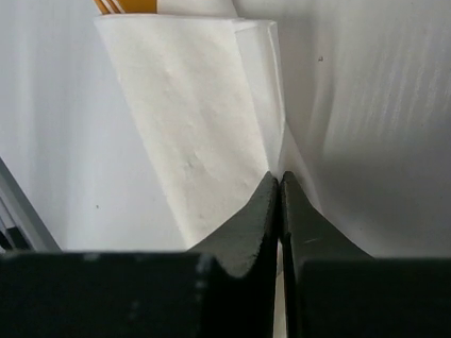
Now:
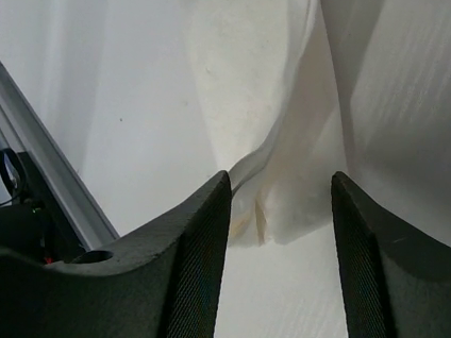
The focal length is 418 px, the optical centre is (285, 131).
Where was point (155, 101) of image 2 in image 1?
[126, 193]
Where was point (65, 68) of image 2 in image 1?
[43, 149]
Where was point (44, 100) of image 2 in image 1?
[27, 178]
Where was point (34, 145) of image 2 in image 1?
[23, 220]
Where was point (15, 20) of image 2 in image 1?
out of view
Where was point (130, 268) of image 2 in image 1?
on the gripper
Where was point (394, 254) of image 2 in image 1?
on the gripper
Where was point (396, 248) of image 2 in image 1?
on the gripper
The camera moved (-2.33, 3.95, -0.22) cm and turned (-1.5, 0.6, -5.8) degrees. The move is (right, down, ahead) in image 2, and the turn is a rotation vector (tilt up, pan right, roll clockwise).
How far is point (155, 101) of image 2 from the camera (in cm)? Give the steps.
Same point in image 1: (126, 193)
Lens distortion: small
With the camera's turn undone = (126, 193) rotated by (1.5, -0.6, 5.8) degrees = (117, 166)
Parallax in y = 166 - 101 = 65 px
Pixels from centre = 166 - 131 = 35 px
Depth = (focal length × move down - pixels from centre × move ahead) / parallax = (418 × 3.95 - 35 × (-0.22)) / 65 = (1651.1 - (-7.7)) / 65 = 1658.8 / 65 = 25.5 cm
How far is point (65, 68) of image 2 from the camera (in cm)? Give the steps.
Same point in image 1: (43, 149)
Lens distortion: small
With the camera's turn undone = (43, 149) rotated by (1.5, -0.6, 5.8) degrees = (37, 113)
Parallax in y = 113 - 68 = 45 px
Pixels from centre = 113 - 131 = -18 px
Depth = (focal length × move down - pixels from centre × move ahead) / parallax = (418 × 3.95 - (-18) × (-0.22)) / 45 = (1651.1 - 3.96) / 45 = 1647.14 / 45 = 36.6 cm
